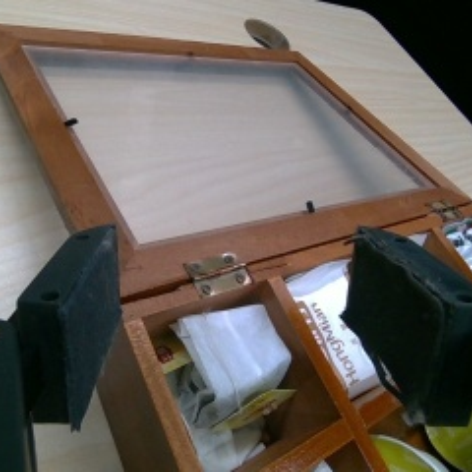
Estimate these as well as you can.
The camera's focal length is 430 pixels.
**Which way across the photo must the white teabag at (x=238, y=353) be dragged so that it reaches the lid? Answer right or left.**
left

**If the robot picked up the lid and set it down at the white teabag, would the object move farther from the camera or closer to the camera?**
closer

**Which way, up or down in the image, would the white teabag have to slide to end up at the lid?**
up

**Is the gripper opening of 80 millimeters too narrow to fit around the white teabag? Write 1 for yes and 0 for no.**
0

